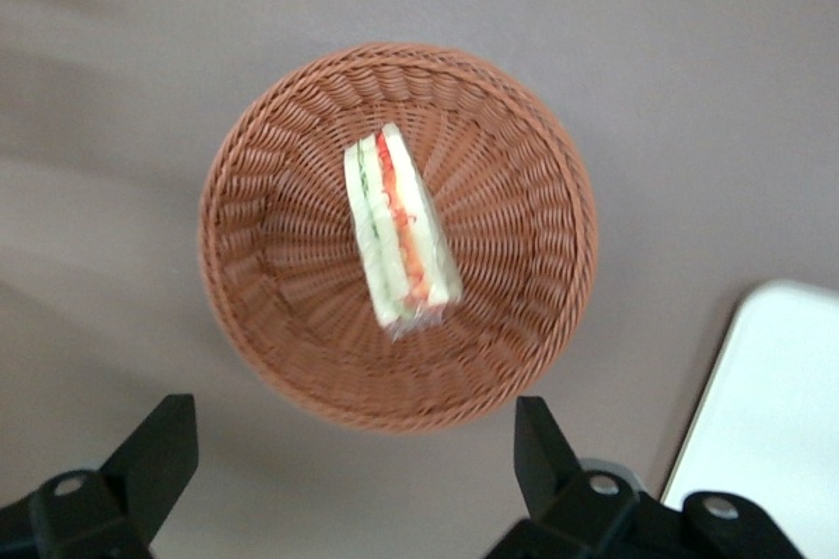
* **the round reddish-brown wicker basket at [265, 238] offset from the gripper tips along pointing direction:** 286 mm
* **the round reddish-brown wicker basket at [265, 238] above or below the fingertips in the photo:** above
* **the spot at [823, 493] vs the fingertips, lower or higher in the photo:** lower
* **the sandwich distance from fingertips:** 192 mm
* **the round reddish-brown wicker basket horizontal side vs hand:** left
